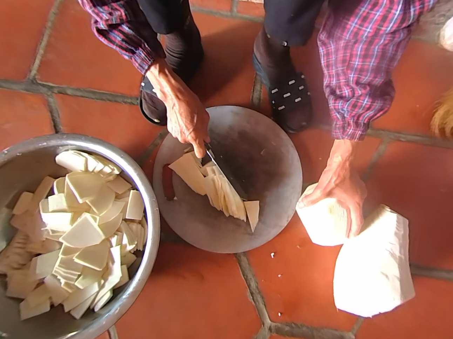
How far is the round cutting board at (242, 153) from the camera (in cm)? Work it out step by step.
Opposite edges: (152, 179), (302, 179)
True size ≈ 31.2 cm
Size in the image = 302 - 152 = 150 px
Focal length ≈ 210 px
Depth = focal length · true size / size in the image = 210 · 31.2 / 150 = 43.7 cm
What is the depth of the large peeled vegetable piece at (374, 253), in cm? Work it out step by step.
Opposite edges: (381, 205), (381, 313)
True size ≈ 19.3 cm
Size in the image = 313 - 205 = 108 px
Depth = focal length · true size / size in the image = 210 · 19.3 / 108 = 37.5 cm
